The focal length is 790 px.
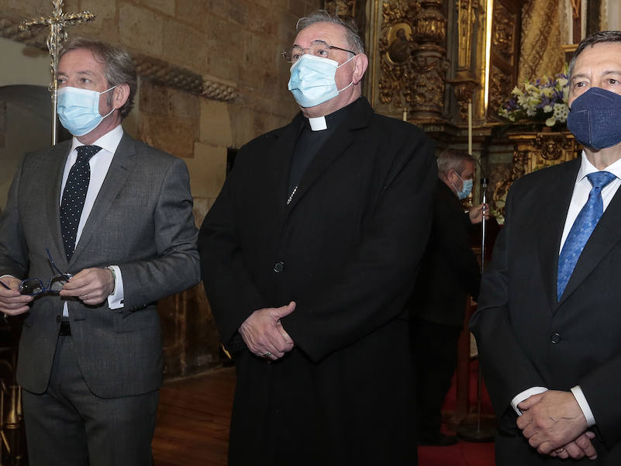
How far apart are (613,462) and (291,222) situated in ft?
3.17

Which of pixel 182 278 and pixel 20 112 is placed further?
pixel 20 112

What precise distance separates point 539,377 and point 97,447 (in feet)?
3.94

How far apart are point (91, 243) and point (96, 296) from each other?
197 mm

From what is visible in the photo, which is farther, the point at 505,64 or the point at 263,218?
the point at 505,64

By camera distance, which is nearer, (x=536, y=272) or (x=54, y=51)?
(x=536, y=272)

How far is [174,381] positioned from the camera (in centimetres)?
637

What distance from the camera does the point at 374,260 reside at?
1928 millimetres

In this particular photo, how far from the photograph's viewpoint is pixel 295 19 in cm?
806

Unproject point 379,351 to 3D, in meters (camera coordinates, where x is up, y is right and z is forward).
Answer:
(-0.30, 0.17, 1.98)

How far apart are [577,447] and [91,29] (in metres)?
4.96

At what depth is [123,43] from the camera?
606cm

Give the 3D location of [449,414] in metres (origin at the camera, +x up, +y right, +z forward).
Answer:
(-1.20, 0.92, 5.13)

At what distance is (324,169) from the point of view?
2.06 meters

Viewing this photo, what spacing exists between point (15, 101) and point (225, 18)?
2.10 metres

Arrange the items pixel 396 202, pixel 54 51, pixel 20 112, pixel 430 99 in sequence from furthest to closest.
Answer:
pixel 430 99 > pixel 20 112 > pixel 54 51 > pixel 396 202

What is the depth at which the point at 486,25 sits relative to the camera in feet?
25.5

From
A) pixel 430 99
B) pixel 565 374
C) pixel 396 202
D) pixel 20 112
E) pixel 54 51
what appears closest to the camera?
pixel 565 374

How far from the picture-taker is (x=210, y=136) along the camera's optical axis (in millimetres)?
7018

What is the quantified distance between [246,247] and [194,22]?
16.2 feet

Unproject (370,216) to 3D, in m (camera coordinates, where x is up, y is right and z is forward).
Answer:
(0.04, 0.15, 2.03)

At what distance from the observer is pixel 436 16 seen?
7683 mm

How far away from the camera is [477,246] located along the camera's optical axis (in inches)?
201
